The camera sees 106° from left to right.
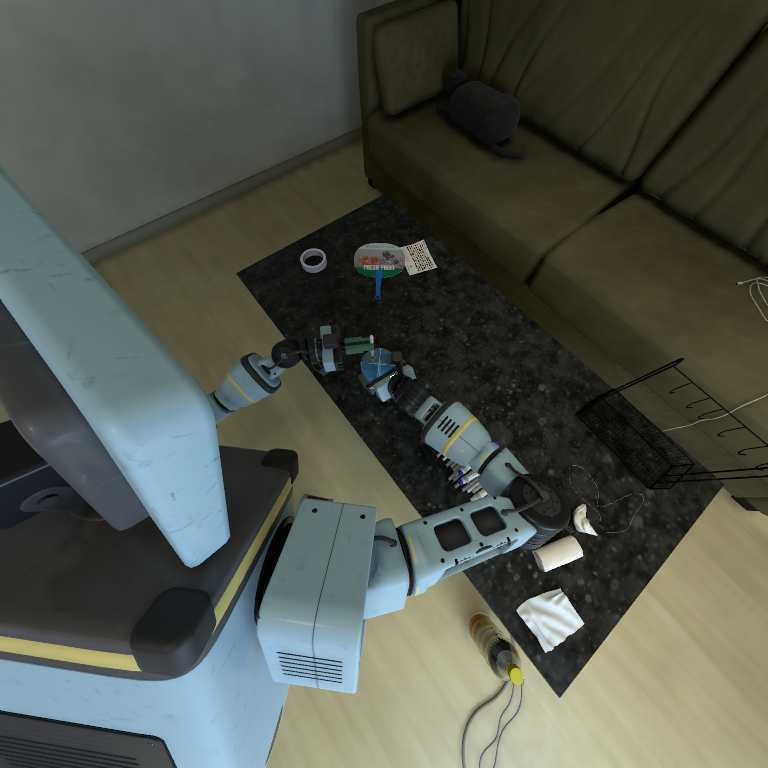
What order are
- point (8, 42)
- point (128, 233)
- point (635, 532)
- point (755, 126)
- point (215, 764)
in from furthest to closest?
point (128, 233) → point (8, 42) → point (755, 126) → point (635, 532) → point (215, 764)

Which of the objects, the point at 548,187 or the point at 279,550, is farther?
the point at 548,187

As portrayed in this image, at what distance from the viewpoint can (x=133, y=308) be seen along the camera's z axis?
1.533 m

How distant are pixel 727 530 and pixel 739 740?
0.644 meters

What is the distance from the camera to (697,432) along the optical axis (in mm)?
1096

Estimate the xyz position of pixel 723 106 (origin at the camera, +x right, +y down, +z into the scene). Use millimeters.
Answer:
(1122, -917, 940)

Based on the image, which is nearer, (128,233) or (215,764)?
(215,764)

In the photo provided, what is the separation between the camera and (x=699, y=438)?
1.104 meters

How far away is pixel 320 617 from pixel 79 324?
303 mm

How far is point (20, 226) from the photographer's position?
0.154 m

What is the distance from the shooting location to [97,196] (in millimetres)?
1465

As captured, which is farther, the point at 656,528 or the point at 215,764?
the point at 656,528

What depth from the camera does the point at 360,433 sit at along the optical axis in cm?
82.8

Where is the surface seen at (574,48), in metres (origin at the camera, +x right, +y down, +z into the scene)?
(0.747, -1.315, 1.116)

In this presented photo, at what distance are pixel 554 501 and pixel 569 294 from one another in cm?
99.7

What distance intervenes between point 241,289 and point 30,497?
1574 millimetres

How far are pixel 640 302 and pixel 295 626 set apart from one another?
1362 millimetres

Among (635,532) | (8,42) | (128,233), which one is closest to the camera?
(635,532)

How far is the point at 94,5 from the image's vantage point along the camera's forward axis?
108.2 cm

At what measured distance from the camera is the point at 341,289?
1023 mm

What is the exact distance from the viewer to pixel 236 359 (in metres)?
1.419

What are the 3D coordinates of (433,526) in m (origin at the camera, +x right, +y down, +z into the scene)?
(0.072, 0.208, 0.415)

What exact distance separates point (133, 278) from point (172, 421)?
208.8cm
